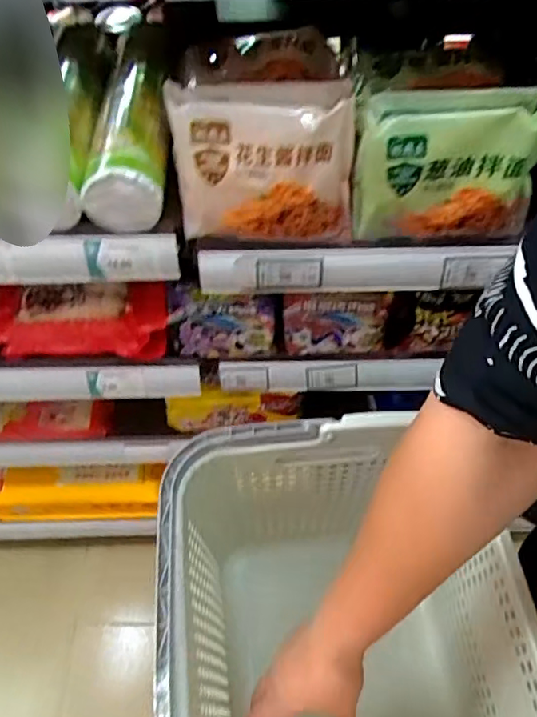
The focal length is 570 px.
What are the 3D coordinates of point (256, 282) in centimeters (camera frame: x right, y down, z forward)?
(-1.1, -7.2, 54.5)

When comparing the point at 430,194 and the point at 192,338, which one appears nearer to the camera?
the point at 430,194

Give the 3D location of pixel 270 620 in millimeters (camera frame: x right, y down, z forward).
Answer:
(2, 314, 689)

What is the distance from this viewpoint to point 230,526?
0.68 meters

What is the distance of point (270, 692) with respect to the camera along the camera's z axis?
45.0 cm

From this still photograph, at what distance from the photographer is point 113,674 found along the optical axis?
1058 millimetres

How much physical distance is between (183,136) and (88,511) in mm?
757

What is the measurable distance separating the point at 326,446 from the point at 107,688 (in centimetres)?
83.9

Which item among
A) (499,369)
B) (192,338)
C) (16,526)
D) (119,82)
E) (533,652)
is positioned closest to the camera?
(499,369)

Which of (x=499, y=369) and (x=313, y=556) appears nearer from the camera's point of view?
(x=499, y=369)

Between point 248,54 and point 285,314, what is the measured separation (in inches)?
10.29

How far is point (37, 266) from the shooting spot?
0.52 m

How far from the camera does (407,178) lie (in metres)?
0.47

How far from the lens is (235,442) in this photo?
48.8cm

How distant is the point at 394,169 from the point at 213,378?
0.40m

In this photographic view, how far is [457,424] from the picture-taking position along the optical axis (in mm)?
281

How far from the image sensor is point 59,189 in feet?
1.52

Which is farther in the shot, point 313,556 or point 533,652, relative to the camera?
point 313,556

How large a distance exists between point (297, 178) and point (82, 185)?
0.18 metres

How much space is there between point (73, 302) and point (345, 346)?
0.31 meters

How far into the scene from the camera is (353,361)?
694mm

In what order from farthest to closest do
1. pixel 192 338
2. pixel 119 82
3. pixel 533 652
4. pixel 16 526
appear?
pixel 16 526
pixel 192 338
pixel 119 82
pixel 533 652

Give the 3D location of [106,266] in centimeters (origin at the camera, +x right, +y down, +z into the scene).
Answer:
(-14.6, -8.3, 51.9)
